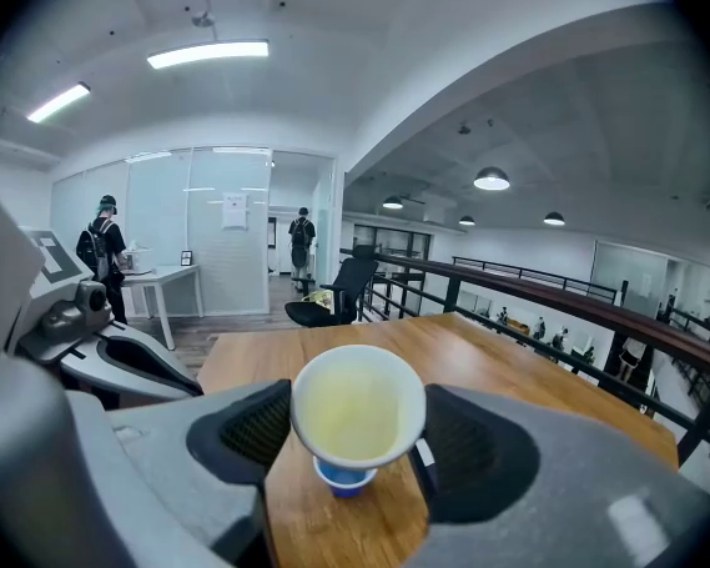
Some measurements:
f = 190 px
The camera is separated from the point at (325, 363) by 10.0 cm.
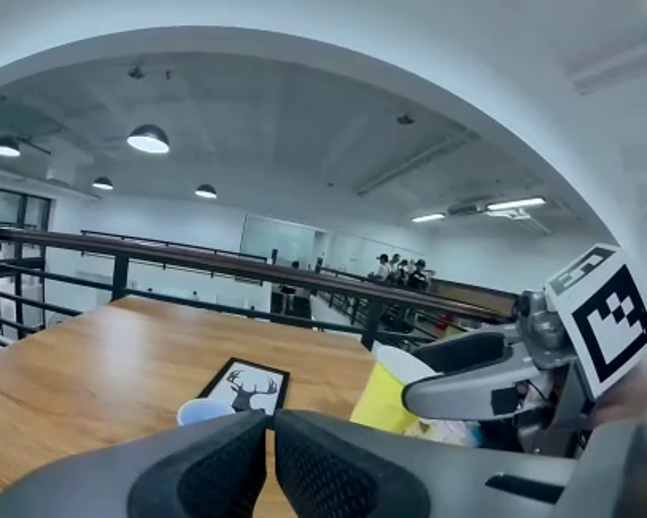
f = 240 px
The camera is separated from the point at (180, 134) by 428.3 cm.
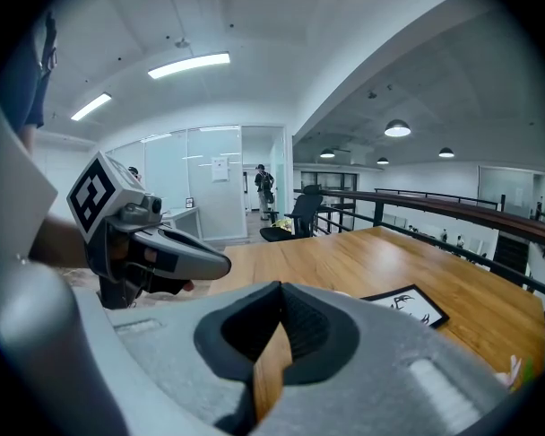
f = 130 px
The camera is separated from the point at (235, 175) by 266.6 cm.
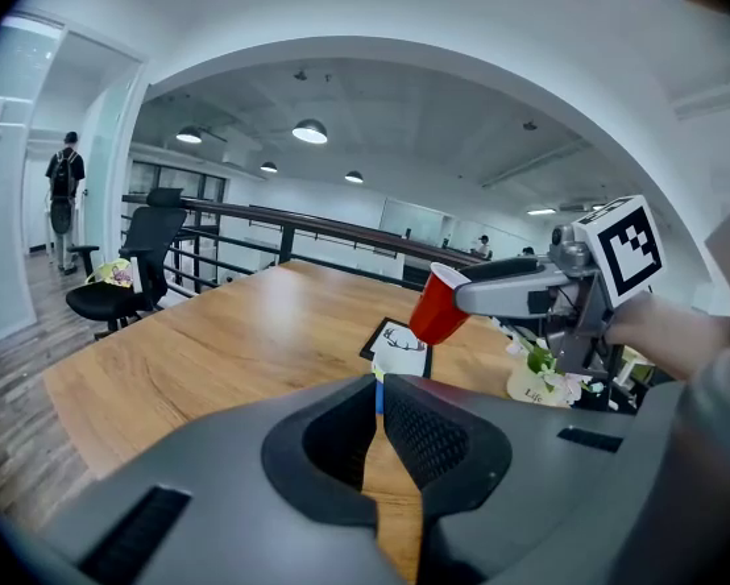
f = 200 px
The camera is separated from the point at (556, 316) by 14.8 cm.
